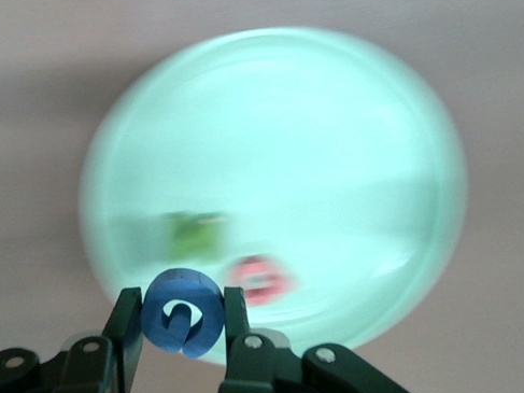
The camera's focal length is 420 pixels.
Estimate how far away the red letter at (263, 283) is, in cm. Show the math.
True size: about 3.3 cm
Edges: (242, 258), (275, 297)
Size in pixels = sqrt((275 - 242)^2 + (297 - 258)^2) = 51 px
Distance = focal length * true size / size in pixels = 420 * 3.3 / 51 = 27.2 cm
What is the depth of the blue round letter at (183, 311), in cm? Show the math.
True size: about 3.0 cm
Edges: (173, 352), (195, 271)
Size in pixels = sqrt((195 - 173)^2 + (352 - 271)^2) = 84 px
Distance = focal length * true size / size in pixels = 420 * 3.0 / 84 = 15.0 cm
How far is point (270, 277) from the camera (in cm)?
25.7
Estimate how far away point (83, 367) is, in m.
0.106
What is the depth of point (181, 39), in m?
0.226
